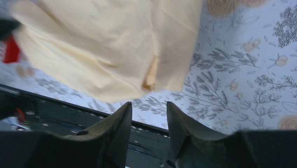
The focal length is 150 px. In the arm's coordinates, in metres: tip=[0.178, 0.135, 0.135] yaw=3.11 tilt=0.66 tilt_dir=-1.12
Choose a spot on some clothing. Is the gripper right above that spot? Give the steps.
Clothing: at (105, 45)
Spot straight below the gripper: (171, 78)
Offset right in the picture ≈ -0.141 m
Offset up in the picture ≈ 0.050 m
Picture right, in the arm's axes = (cos(yaw), sin(yaw)) = (cos(3.11), sin(3.11)) = (-1.000, 0.032)
Picture up, in the arm's axes = (-sin(yaw), cos(yaw)) = (-0.032, -1.000)
Move = offset right × picture right + offset up × picture up = -0.141 × (-1.000, 0.032) + 0.050 × (-0.032, -1.000) = (0.139, -0.055) m
Goal = tip + move = (0.178, 0.135) + (0.139, -0.055) = (0.317, 0.080) m
Length of the move = √(0.139² + (-0.055)²) = 0.149 m
Lined up (within 0.02 m)? 0.149 ≥ 0.02, so no
